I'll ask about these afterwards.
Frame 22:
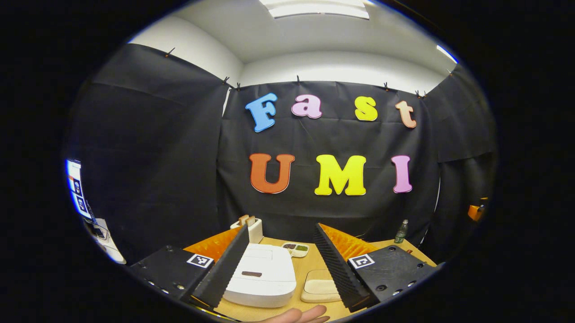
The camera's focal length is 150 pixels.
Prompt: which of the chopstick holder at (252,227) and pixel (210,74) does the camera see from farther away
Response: Pixel (210,74).

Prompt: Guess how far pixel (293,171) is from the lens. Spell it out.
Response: Ninety-three centimetres.

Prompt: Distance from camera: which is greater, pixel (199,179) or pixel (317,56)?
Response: Pixel (317,56).

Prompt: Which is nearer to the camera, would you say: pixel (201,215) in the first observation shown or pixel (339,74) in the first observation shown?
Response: Pixel (201,215) in the first observation shown.

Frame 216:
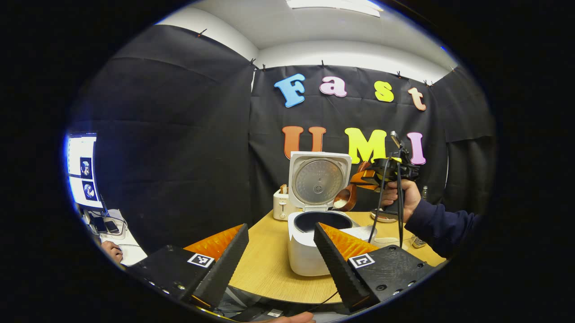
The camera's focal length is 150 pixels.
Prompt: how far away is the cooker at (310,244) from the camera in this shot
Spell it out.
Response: Twenty-five centimetres.

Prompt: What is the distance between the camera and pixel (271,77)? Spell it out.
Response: One hundred six centimetres.

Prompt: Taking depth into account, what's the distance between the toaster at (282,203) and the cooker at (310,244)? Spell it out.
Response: Forty-five centimetres.

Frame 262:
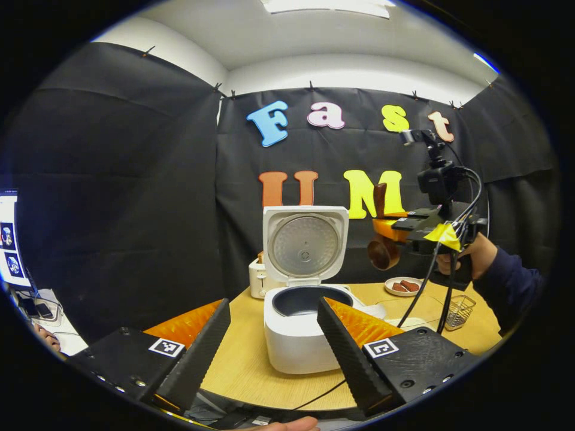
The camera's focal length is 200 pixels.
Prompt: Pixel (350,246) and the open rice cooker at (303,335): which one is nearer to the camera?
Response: The open rice cooker at (303,335).

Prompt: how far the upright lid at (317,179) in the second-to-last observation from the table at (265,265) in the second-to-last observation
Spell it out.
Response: Thirty-seven centimetres.

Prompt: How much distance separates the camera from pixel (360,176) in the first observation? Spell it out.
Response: Eighty-five centimetres.

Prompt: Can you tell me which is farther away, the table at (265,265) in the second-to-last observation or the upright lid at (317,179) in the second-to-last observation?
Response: The upright lid.

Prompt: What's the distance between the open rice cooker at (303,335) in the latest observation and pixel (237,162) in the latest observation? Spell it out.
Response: One hundred three centimetres.

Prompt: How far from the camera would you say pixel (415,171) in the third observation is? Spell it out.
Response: Ninety-one centimetres.

